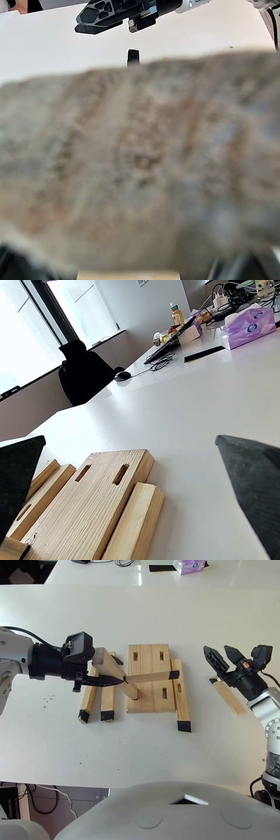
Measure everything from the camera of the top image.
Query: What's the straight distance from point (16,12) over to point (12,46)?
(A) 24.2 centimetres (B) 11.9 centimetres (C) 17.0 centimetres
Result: A
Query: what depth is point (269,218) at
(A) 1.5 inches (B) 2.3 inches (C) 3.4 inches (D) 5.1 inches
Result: B
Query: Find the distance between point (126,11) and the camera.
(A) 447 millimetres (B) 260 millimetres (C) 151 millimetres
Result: B
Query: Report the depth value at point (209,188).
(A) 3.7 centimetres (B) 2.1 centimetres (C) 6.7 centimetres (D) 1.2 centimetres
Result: C
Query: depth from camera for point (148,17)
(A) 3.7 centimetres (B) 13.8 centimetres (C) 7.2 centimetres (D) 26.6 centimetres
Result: D
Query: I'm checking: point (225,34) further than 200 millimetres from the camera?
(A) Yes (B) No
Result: A
